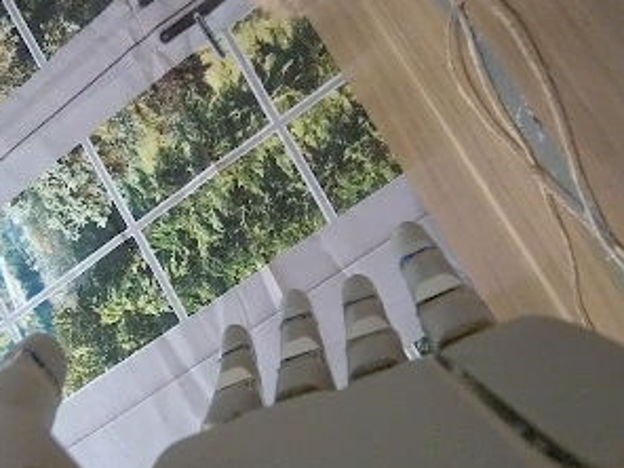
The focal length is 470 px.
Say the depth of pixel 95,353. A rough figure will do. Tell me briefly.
Its depth is about 51 centimeters.
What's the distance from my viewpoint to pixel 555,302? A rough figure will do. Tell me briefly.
Roughly 37 centimeters.
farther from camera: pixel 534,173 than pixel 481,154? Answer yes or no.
No.
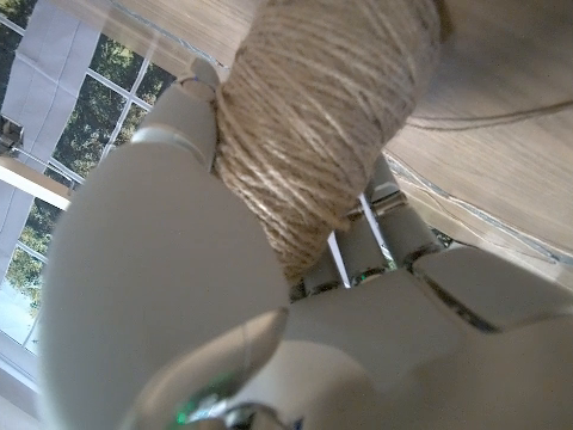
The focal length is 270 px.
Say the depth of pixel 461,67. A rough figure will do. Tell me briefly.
Its depth is about 11 centimeters.
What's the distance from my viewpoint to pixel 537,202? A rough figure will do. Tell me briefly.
Roughly 18 centimeters.
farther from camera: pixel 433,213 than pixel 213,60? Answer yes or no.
Yes.
